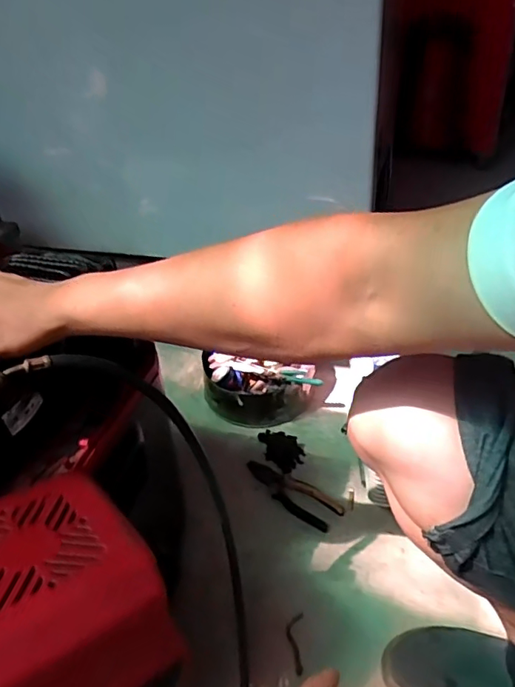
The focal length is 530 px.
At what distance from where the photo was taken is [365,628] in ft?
2.453

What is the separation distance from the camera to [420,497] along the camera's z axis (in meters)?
0.426

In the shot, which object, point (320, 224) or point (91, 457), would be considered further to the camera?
point (91, 457)

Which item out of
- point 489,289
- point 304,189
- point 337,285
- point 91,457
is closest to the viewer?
point 489,289

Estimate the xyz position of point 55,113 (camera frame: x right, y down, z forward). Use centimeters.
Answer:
(-57.0, -64.7, 149.4)

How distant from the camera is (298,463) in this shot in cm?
99.0

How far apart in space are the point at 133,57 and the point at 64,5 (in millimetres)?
211

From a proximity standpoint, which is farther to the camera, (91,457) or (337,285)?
(91,457)

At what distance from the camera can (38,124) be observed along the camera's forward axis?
4.799 ft

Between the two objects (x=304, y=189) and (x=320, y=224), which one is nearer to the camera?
(x=320, y=224)

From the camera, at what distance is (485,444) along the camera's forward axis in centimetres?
39.6

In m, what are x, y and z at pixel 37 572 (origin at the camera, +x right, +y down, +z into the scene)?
(-0.154, 0.160, 0.371)

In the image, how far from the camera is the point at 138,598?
373 mm

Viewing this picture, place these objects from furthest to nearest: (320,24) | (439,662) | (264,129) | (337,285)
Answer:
(264,129) → (320,24) → (439,662) → (337,285)

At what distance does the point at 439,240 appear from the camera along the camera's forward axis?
0.940 feet

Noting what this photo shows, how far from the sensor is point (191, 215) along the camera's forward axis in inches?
80.11

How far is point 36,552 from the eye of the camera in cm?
38.7

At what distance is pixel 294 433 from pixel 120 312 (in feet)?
2.352

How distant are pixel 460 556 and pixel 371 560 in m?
0.447

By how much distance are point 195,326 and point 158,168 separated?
1620mm

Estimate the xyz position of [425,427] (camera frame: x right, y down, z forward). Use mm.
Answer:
(132, 66, 417)

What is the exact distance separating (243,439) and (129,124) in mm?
1157

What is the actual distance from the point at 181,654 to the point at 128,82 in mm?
1554
